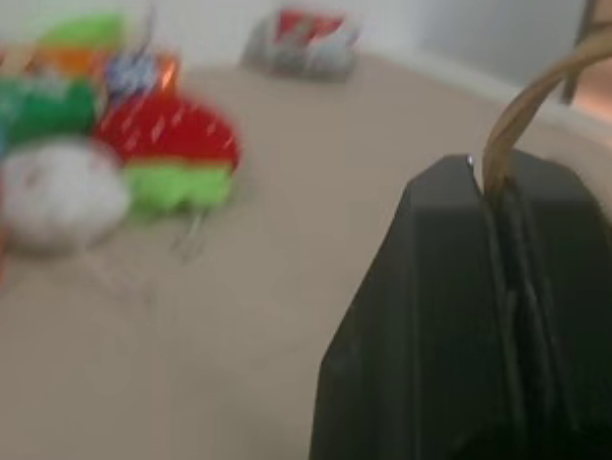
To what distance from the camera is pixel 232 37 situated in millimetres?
802

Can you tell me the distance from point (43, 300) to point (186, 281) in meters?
0.070

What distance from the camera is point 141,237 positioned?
0.476 meters

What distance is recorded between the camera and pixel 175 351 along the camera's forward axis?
1.261ft

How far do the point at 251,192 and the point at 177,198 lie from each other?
7.7cm

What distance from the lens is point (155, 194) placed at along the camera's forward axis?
0.484 metres

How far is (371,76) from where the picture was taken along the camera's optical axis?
852 mm

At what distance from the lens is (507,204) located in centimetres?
7.6

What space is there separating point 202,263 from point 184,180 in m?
0.061

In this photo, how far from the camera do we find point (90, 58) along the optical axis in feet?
1.981

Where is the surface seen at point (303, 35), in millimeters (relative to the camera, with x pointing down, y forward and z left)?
(-193, 783, 2)

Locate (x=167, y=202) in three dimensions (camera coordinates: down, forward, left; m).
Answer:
(-0.017, 0.484, 0.080)

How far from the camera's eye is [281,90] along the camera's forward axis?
2.512 feet

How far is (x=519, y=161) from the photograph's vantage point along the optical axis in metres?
0.082

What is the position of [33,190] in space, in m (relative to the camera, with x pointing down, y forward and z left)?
(-0.022, 0.432, 0.139)
